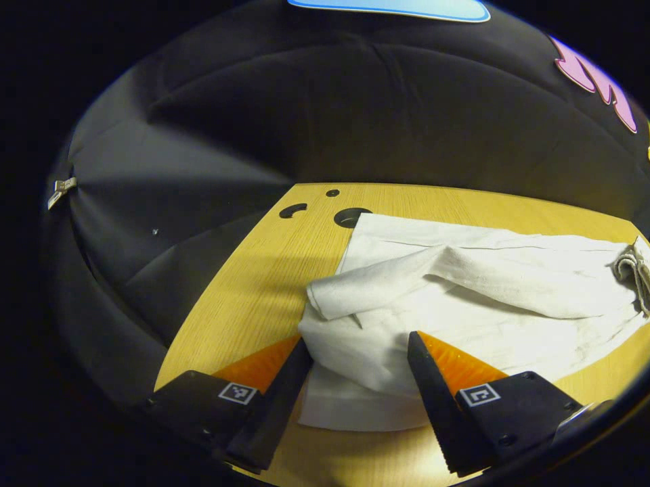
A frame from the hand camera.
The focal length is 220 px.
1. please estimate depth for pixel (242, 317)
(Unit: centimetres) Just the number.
15.2
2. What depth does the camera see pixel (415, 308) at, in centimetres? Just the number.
13.2
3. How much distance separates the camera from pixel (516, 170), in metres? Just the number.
0.234
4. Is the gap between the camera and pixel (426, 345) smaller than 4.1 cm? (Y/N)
N.
